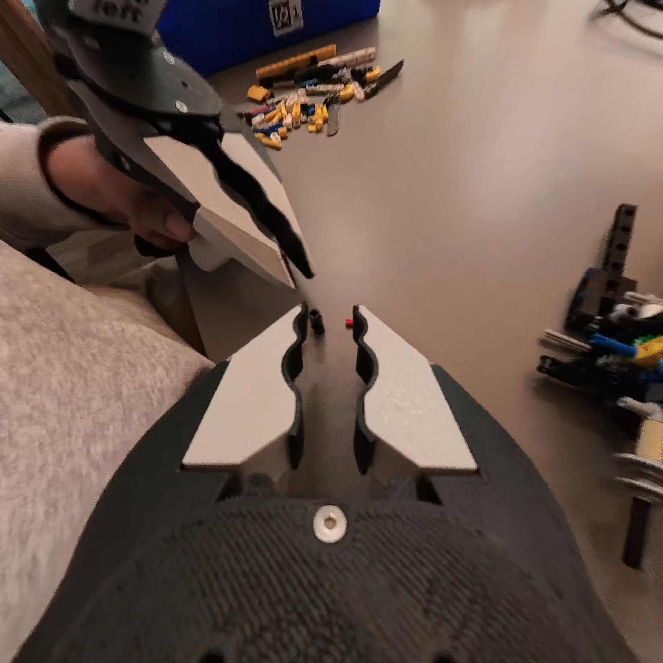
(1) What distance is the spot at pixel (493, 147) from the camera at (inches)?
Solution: 10 in
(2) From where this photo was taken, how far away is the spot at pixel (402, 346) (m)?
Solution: 0.10 m
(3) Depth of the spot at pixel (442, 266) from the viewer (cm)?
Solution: 20 cm
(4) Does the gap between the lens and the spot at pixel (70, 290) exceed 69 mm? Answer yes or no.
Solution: yes
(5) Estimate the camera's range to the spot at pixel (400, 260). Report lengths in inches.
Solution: 8 in
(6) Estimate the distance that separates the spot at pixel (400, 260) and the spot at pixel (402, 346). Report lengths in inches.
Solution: 5 in
